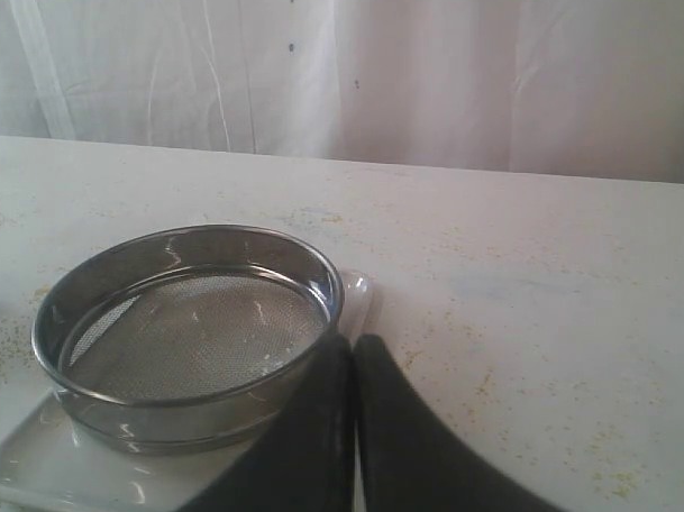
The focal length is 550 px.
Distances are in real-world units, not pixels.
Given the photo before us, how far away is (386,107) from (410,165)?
10.1 centimetres

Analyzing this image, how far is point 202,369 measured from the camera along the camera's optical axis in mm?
398

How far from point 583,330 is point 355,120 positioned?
0.482 metres

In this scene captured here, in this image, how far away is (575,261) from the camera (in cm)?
51.7

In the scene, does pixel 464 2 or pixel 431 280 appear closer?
pixel 431 280

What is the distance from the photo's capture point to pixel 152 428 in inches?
12.47

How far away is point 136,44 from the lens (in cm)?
86.4

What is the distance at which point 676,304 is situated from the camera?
453mm

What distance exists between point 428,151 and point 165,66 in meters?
0.436

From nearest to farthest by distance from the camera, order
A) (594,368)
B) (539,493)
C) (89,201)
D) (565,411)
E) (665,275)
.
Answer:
(539,493) < (565,411) < (594,368) < (665,275) < (89,201)

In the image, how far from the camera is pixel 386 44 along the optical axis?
2.415 ft

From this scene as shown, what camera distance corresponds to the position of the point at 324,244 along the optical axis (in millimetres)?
560

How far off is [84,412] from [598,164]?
2.195ft

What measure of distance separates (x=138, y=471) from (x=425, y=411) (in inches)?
11.58

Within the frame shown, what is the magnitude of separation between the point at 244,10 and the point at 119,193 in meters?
0.316

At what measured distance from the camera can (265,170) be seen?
0.750 metres

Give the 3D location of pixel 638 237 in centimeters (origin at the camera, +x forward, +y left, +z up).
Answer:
(55.3, -29.4, 1.9)

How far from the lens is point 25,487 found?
32.1cm

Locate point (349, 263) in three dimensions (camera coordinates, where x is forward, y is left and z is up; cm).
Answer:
(52.5, -0.7, -0.7)

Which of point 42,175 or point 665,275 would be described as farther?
point 42,175

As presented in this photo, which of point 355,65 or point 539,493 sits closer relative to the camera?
point 539,493

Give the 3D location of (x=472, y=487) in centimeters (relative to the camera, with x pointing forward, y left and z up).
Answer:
(6.5, -1.5, -2.6)

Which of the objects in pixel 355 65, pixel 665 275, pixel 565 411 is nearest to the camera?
pixel 565 411
